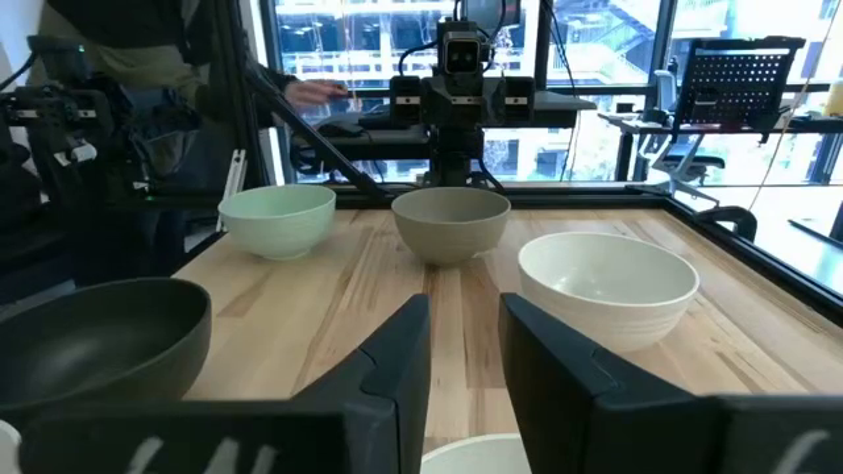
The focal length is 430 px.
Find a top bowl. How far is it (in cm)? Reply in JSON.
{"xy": [457, 228], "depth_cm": 49.5}
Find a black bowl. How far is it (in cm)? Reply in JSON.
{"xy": [109, 344], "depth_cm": 34.7}
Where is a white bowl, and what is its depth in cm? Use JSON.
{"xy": [484, 454], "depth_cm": 21.7}
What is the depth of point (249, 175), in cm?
77.9
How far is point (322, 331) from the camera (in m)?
0.43
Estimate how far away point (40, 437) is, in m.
0.04
